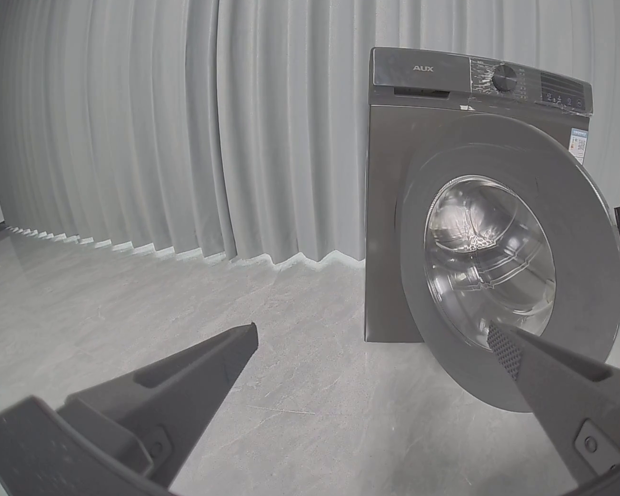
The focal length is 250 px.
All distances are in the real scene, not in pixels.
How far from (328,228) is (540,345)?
1162mm

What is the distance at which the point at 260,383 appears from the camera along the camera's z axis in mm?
715

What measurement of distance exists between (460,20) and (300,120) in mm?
814

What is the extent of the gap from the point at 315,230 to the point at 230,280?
0.463 m

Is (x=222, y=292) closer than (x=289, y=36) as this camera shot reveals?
No

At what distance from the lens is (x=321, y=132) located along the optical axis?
991 mm

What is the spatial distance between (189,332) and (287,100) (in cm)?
99.4

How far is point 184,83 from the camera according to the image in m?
0.920

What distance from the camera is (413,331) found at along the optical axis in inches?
28.42

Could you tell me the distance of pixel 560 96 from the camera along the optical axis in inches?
12.17

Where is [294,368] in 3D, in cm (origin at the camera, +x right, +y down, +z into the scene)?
(-5.7, 36.9, 75.2)

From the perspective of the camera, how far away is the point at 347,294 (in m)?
1.030

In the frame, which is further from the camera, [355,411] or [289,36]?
[289,36]

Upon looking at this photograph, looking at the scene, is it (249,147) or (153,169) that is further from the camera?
(153,169)

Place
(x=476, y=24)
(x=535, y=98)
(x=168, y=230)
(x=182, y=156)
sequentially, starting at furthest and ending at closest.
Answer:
(x=168, y=230), (x=182, y=156), (x=476, y=24), (x=535, y=98)

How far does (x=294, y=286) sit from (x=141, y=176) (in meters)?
0.994

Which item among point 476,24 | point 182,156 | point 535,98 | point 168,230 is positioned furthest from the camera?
point 168,230

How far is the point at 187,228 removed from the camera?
1.321m

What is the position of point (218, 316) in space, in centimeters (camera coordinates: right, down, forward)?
(-35.9, 27.1, 97.8)

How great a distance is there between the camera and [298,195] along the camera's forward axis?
114.0 centimetres

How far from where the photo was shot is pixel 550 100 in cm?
32.2

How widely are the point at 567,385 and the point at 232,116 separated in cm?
118.8

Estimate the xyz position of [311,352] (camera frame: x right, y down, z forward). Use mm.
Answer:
(-5, 339, 803)
